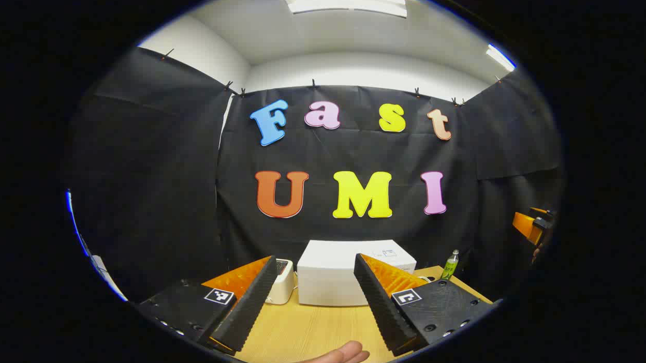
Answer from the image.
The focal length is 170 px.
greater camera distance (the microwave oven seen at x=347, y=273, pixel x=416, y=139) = pixel x=416, y=139
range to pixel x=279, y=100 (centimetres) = 97.2
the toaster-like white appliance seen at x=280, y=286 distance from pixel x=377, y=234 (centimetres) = 59.3
